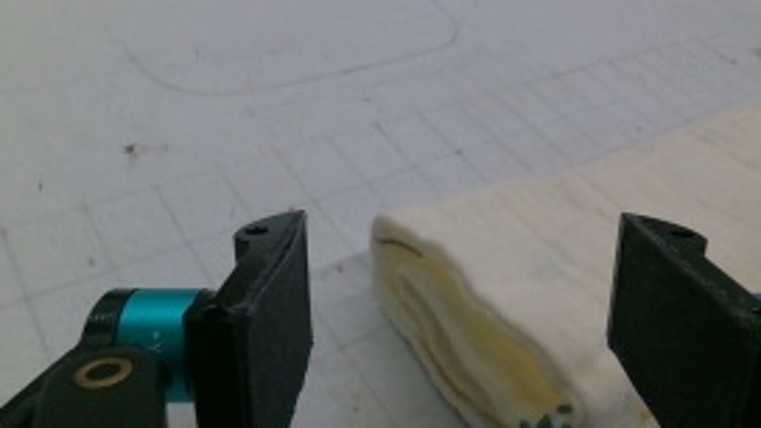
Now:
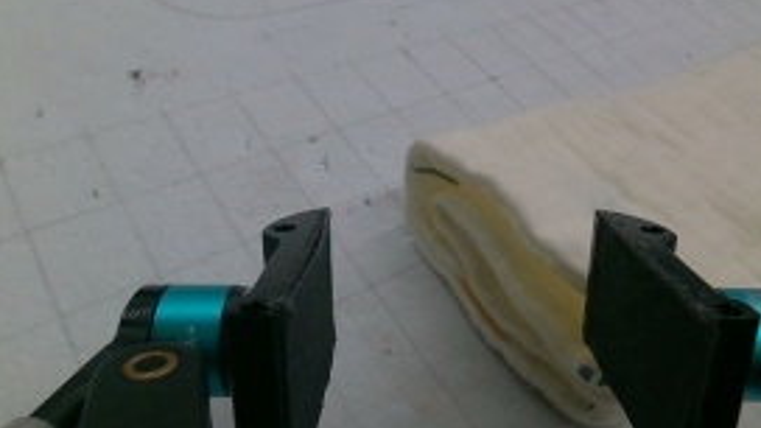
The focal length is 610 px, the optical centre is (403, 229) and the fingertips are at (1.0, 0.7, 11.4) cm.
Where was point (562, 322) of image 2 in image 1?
[506, 381]
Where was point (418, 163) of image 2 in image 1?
[380, 235]
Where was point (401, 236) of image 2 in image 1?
[370, 300]
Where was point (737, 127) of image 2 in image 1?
[673, 202]
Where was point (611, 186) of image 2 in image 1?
[554, 252]
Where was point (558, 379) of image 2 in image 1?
out of view
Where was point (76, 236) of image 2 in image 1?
[73, 302]
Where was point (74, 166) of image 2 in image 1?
[71, 236]
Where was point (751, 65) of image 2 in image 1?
[688, 142]
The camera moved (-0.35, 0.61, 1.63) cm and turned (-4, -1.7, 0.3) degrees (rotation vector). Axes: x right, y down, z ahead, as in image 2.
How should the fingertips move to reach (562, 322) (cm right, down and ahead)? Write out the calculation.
In image 1: (506, 381)
Lens distortion: small
Corrected for the turn = (506, 381) rotated by (4, 1.7, -0.3) degrees = (524, 337)
Shift in x = 524 − 562 = -38 px
Pixels from centre = 524 − 403 = 121 px
Depth = (focal length × move right − pixels from centre × move ahead) / shift = (610 × (-0.35) − 121 × 1.63) / (-38) = (-213.5 − 197.23) / (-38) = -410.73 / (-38) = 10.8 cm
Right of the camera = (x − centre x) × depth / focal length = (562 − 403) × 10.8 / 610 = 2.8 cm
Down from the camera = (y − centre y) × depth / focal length = (322 − 229) × 10.8 / 610 = 1.6 cm
Offset = (right, down, depth) − fingertips = (2.8, 1.6, 10.8) − (1.0, 0.7, 11.4) = (1.8, 0.9, -0.6) cm
Is that point where the fingertips would close? yes
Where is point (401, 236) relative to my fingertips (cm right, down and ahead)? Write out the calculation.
In image 1: (370, 300)
Lens distortion: small
Corrected for the turn = (370, 300) rotated by (4, 1.7, -0.3) degrees = (389, 257)
Shift in y = 257 − 236 = 21 px
Pixels from centre = 257 − 229 = 28 px
Depth = (focal length × move down − pixels from centre × move ahead) / shift = (610 × 0.61 − 28 × 1.63) / 21 = (372.1 − 45.64) / 21 = 326.46 / 21 = 15.5 cm
Right of the camera = (x − centre x) × depth / focal length = (401 − 403) × 15.5 / 610 = -0.1 cm
Down from the camera = (y − centre y) × depth / focal length = (236 − 229) × 15.5 / 610 = 0.2 cm
Offset = (right, down, depth) − fingertips = (-0.1, 0.2, 15.5) − (1.0, 0.7, 11.4) = (-1.1, -0.5, 4.1) cm
Is that point where the fingertips would close? no
